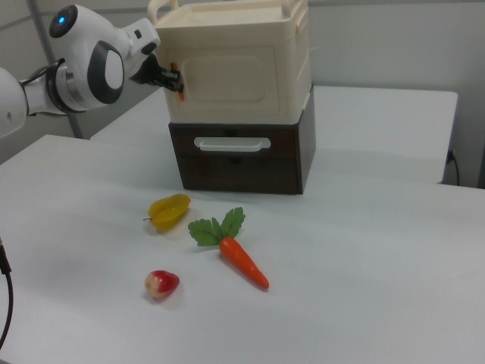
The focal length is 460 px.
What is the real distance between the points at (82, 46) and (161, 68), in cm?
22.5
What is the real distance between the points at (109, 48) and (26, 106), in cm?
23.3
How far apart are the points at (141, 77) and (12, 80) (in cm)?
35.6
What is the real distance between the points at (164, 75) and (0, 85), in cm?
43.8
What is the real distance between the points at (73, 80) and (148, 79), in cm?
20.6
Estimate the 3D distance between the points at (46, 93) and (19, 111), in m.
0.212
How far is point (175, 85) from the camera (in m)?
1.074
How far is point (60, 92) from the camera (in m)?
0.856
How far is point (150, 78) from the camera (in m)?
1.011
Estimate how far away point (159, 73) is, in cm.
102.1
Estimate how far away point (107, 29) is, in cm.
87.0
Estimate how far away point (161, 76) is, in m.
1.030
